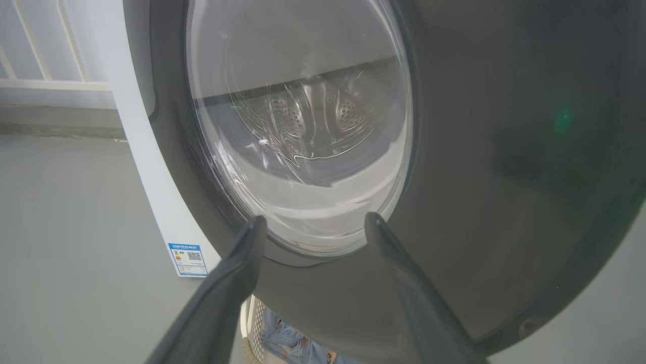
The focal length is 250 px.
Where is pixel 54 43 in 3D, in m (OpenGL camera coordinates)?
(-1.031, 0.511, -0.905)

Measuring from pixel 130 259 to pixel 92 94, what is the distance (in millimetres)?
873

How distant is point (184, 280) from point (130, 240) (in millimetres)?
222

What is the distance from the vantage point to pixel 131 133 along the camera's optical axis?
38.1 centimetres

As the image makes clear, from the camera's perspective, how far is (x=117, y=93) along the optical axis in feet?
1.14

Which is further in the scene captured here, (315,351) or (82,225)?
(82,225)

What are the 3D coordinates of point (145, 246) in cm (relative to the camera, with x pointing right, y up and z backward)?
(-46.5, -19.2, -65.6)

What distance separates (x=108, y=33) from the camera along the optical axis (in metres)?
0.31

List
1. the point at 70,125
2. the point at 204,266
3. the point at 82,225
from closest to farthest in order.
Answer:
the point at 204,266 < the point at 82,225 < the point at 70,125

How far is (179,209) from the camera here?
1.511ft

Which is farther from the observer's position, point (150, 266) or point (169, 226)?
point (150, 266)

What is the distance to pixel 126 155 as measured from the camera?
99.6 centimetres

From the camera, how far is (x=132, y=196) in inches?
32.09

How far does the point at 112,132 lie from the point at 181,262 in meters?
0.82

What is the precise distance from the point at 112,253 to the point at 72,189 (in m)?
0.38

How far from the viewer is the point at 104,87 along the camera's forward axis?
101.8 centimetres

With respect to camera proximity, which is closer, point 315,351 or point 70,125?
point 315,351

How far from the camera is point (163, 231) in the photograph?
49.1 cm

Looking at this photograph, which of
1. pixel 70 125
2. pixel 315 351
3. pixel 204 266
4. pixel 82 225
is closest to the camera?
pixel 315 351

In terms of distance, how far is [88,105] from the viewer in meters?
1.07

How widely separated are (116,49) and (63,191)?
78.4 centimetres

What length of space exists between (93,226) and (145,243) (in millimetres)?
186

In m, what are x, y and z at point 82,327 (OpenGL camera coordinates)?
(-0.478, -0.307, -0.473)
